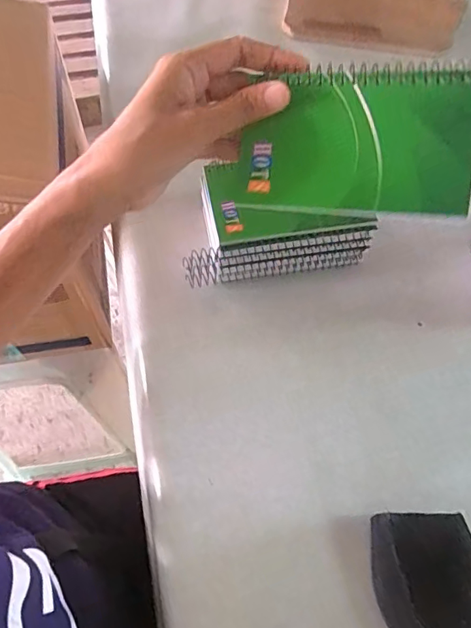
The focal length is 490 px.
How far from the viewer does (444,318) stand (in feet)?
1.379

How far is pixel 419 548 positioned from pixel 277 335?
174 mm

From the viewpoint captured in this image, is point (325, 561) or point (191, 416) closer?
point (325, 561)

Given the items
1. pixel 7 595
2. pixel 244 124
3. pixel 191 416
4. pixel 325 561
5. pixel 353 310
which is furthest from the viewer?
pixel 353 310

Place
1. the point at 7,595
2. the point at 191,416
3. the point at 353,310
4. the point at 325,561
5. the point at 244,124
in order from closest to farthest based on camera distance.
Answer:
the point at 7,595
the point at 244,124
the point at 325,561
the point at 191,416
the point at 353,310

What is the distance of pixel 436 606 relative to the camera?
0.310m

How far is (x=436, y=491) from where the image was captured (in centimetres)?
35.5

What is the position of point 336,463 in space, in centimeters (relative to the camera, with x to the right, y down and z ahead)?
(7.2, 10.7, 36.0)

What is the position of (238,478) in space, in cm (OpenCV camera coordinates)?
(0.1, 11.6, 35.0)

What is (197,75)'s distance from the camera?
0.286 metres

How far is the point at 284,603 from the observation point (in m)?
0.326

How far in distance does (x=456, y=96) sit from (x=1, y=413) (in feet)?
3.689

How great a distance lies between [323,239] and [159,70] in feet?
0.607

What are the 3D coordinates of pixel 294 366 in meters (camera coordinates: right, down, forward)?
(0.045, 0.041, 0.392)

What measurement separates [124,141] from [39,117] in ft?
0.673

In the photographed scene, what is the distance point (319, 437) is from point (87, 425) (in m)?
0.938

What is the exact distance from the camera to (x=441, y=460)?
1.194 ft

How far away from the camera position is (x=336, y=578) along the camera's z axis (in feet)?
1.087

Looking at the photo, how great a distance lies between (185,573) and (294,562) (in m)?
0.073

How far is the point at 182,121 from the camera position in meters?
0.279

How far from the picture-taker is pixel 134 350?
39.4 cm

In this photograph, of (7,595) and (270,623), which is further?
(270,623)

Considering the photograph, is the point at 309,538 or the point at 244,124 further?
the point at 309,538
